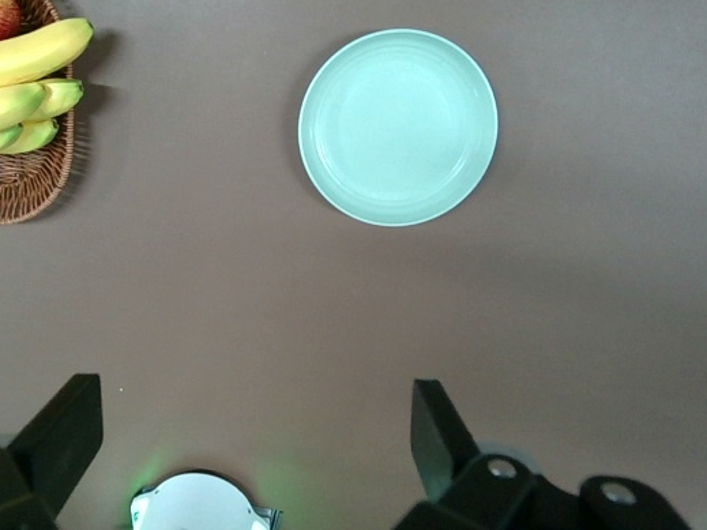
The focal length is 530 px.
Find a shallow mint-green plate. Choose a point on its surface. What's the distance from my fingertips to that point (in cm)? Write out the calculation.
Where the fingertips would meet: pixel (257, 408), depth ≈ 16.4 cm
Shallow mint-green plate: pixel (399, 113), depth ≈ 54.8 cm
Forward = object depth - fingertip depth = 54.8 - 16.4 = 38.4 cm
Right of the fingertips ≈ 12.4 cm
Down from the fingertips ≈ -16.1 cm
Total distance = √(forward² + right² + down²) = √(38.4² + 12.4² + (-16.1)²) = 43.4 cm
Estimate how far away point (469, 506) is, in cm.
9.0
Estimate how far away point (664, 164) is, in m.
0.551
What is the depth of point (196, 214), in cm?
59.5
